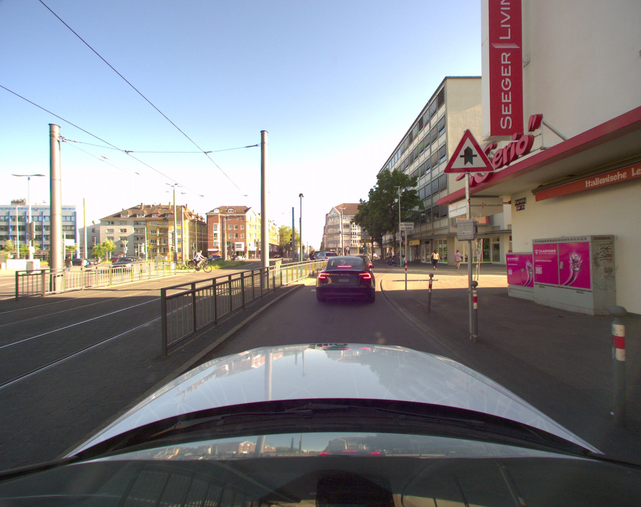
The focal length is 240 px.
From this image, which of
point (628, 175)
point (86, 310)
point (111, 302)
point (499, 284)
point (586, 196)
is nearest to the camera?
point (628, 175)

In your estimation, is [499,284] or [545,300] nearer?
[545,300]

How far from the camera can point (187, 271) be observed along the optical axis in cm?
1865

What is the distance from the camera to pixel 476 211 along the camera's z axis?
8074 mm

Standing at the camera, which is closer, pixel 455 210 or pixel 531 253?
pixel 531 253

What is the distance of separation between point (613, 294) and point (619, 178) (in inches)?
96.6

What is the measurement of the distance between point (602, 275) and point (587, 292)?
503mm

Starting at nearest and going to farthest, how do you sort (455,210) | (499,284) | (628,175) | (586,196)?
1. (628,175)
2. (586,196)
3. (455,210)
4. (499,284)

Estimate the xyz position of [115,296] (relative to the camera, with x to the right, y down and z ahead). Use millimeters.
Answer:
(-7398, 1564, 8485)

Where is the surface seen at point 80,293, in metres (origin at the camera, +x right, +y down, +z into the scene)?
(-9.31, 1.57, 9.14)

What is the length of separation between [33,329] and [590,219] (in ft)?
39.9

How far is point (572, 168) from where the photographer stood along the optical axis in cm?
559

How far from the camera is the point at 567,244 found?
5.64 m

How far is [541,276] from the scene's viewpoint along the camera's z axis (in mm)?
6354

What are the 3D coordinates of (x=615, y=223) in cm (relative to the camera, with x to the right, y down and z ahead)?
(626, -61, 517)

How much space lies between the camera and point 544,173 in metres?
5.90

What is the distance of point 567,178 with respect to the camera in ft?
19.3

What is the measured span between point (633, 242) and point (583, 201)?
1369 millimetres

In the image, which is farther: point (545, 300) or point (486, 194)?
point (486, 194)

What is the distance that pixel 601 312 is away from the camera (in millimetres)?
5204

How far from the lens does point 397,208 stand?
89.8ft

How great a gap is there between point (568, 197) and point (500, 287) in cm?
447

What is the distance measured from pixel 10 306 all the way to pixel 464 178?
12.3 metres
